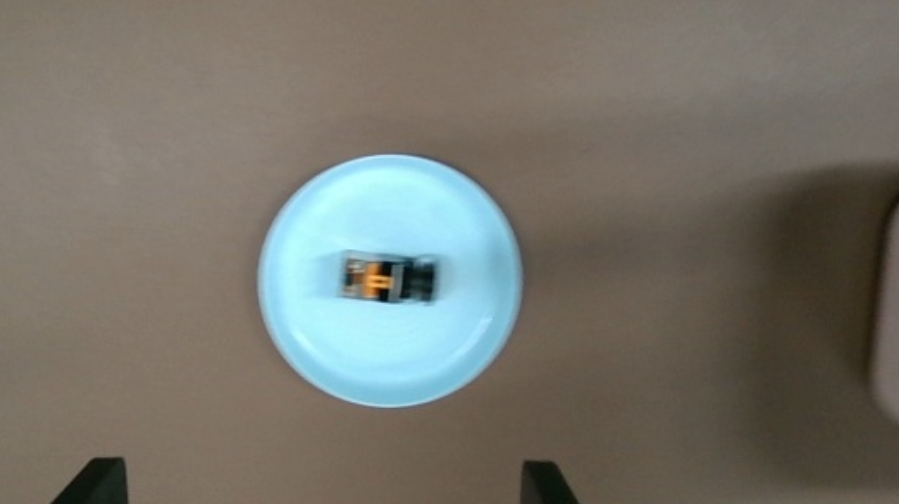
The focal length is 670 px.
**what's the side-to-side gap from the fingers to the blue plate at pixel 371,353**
Right: 13mm

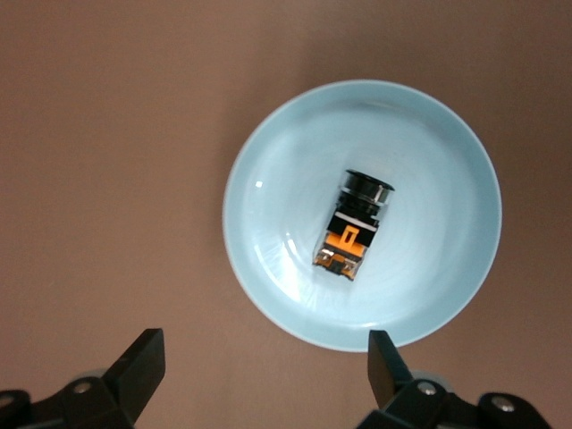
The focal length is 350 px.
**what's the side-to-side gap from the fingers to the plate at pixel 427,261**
Right: 109mm

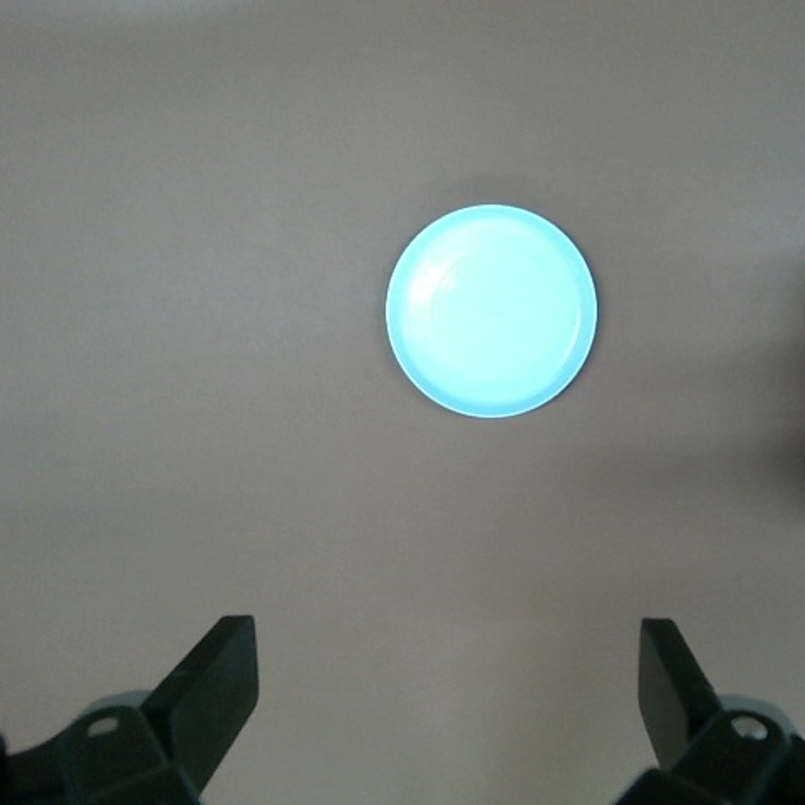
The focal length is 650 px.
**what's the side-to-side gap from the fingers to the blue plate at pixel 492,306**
Right: 13mm

